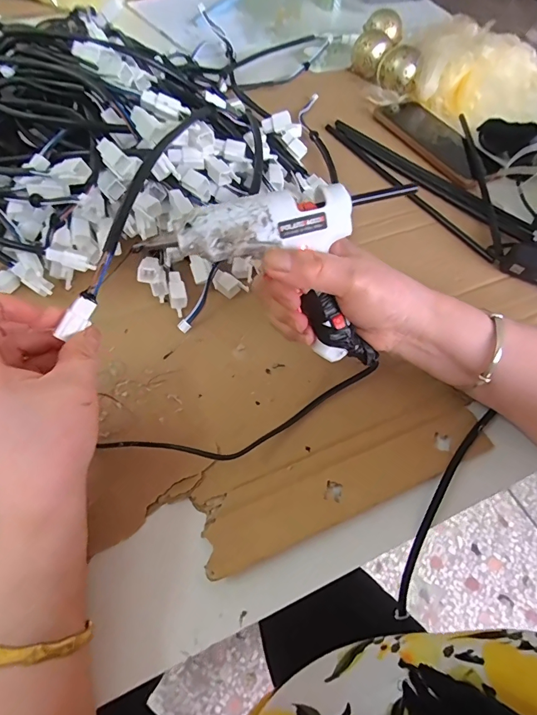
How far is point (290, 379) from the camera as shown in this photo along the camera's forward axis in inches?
12.61

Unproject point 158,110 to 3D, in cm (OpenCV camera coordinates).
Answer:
(-9.1, -20.3, 33.7)

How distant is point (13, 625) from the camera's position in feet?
0.61

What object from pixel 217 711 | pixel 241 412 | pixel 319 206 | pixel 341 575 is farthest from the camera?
pixel 217 711

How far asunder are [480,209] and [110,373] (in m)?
0.41

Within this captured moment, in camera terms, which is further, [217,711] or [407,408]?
[217,711]

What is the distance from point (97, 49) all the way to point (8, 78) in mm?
93

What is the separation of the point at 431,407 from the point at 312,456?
10.5 cm

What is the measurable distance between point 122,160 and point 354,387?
0.26 meters

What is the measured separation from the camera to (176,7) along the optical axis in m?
0.70

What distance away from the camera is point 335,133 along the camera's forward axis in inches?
20.12

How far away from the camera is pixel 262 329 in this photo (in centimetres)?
34.0

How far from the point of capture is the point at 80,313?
0.847 feet

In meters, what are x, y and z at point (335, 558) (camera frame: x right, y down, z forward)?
(0.045, 0.135, 0.272)

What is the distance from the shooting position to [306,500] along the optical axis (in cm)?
27.3

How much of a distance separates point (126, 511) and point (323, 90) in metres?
0.58

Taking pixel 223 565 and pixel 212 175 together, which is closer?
pixel 223 565

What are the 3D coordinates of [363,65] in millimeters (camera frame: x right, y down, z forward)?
(138, -424, 593)

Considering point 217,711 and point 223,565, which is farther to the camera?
point 217,711

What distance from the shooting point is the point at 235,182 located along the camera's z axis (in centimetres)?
36.5

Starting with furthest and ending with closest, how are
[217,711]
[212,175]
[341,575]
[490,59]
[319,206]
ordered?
[217,711] → [490,59] → [212,175] → [341,575] → [319,206]

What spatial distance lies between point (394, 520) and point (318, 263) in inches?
7.27

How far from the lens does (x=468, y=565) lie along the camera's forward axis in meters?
0.98
